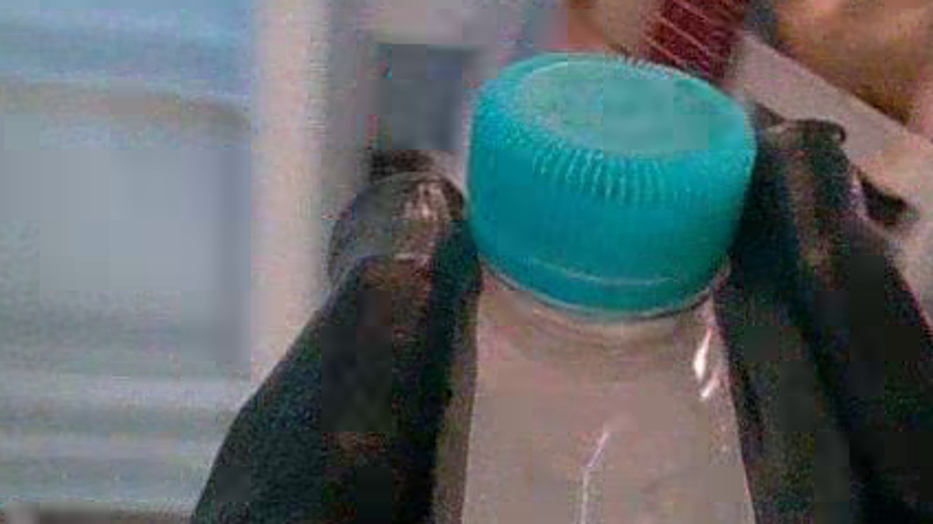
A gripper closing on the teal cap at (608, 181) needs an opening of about 2.7 cm.
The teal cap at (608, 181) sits 8.0 cm from the camera.
